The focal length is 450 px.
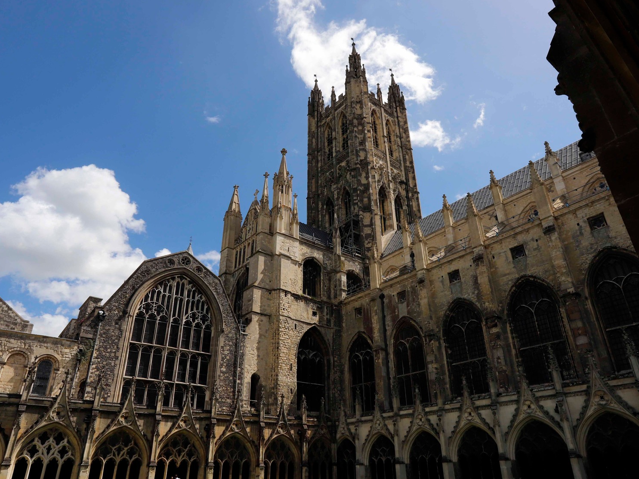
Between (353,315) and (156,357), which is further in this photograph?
(353,315)

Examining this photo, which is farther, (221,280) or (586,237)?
(221,280)

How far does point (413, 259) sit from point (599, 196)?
1386 centimetres

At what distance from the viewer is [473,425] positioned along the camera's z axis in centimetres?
2012

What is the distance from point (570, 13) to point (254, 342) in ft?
82.4

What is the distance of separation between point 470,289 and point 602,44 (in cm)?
2094

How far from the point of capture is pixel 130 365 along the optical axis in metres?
23.2

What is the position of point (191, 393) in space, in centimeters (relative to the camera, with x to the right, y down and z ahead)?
(-697, 842, 2426)

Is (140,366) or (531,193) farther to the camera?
(531,193)

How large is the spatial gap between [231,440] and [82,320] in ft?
37.1

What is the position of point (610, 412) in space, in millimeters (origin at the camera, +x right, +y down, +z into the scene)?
(10882, 6474, 16343)

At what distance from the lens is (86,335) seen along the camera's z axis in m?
22.2

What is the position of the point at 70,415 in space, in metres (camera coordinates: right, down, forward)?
(-10.56, 7.49, 18.97)

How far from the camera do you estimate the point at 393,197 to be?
44020 mm

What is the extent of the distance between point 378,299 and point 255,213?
12342 millimetres

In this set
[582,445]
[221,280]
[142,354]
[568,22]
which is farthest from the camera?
[221,280]

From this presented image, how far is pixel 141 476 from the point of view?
1969 centimetres

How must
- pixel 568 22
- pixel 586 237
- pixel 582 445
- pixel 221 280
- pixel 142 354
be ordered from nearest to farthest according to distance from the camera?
pixel 568 22 < pixel 582 445 < pixel 586 237 < pixel 142 354 < pixel 221 280

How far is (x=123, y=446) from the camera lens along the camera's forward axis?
19.9m

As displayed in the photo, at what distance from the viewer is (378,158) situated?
45.3m

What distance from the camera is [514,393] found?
19331 mm

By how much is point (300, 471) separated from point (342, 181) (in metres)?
27.2

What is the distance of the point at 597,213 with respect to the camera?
19964 mm
